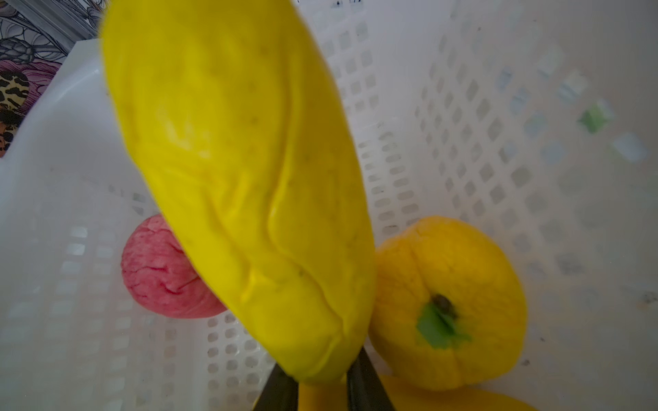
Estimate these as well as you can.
> Please identify which of point <48, 211> and point <175, 223> is nearest the camera.
point <175, 223>
> Point <175, 223> is how far from point <436, 103>?
5.9 inches
> Tell me the distance from the viewpoint to point <436, 103>.
5.5 inches
> which one closer to camera, point <572, 41> or point <87, 274>?
point <572, 41>
> Where along the depth axis is point <379, 194>, counting from the camera?
6.3 inches
> I'd like the distance from the camera to point <504, 321>.
3.0 inches
> How far is point <48, 211> away from point <87, 274>?
1.5 inches
